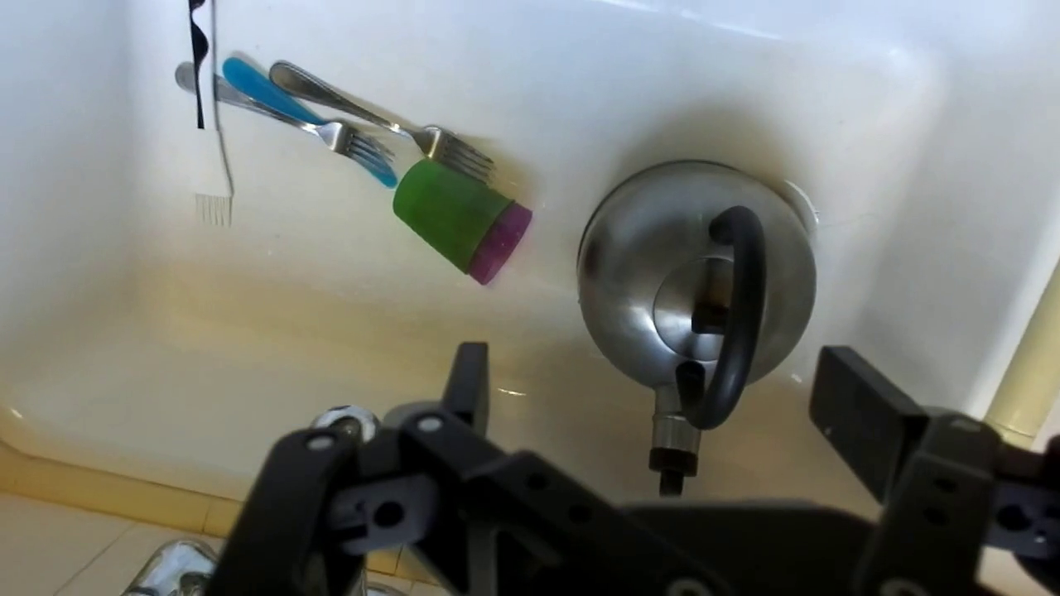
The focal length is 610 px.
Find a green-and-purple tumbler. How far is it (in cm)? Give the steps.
Location: (461, 216)
Edge pixels: (402, 178), (512, 251)
Size in the image = √((512 - 402)² + (251 - 178)²) = 132 px
Real size ≈ 11.6 cm
Depth = focal length × real size / size in the image = 610 × 11.6 / 132 = 53.6 cm
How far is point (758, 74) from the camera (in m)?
0.49
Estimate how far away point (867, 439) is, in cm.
13.4
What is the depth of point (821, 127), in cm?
49.9
